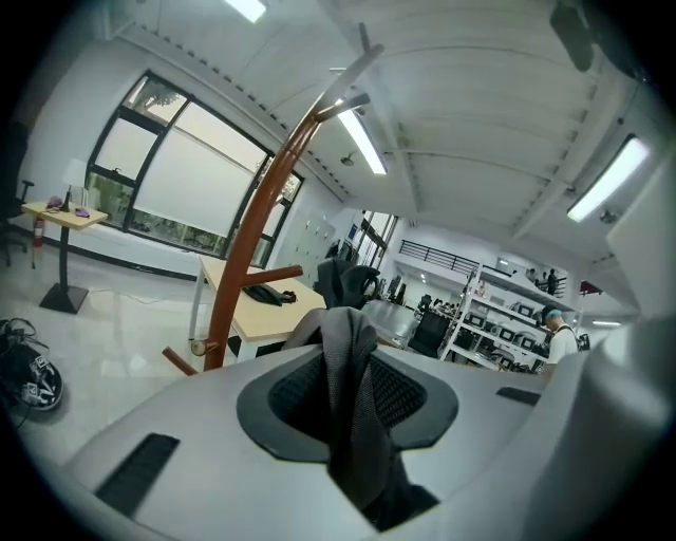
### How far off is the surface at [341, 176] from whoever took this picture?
Approx. 300.7 cm

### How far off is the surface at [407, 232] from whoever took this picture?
Approx. 457.8 cm

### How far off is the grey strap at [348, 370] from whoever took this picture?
Approx. 9.4 cm

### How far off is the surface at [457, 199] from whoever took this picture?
Approx. 203.9 cm

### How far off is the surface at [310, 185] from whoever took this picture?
Approx. 297.5 cm

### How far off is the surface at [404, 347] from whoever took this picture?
Approx. 224.3 cm

